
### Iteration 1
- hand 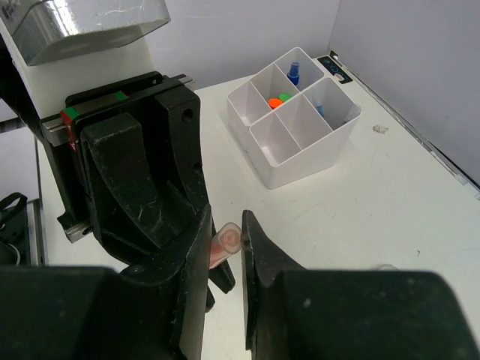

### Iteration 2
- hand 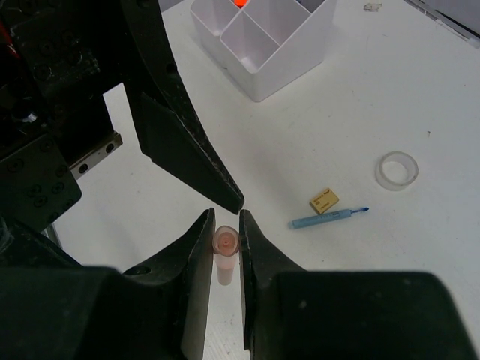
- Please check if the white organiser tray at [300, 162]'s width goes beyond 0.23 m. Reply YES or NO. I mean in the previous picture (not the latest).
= NO.
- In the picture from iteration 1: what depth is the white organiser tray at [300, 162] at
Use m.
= 0.455
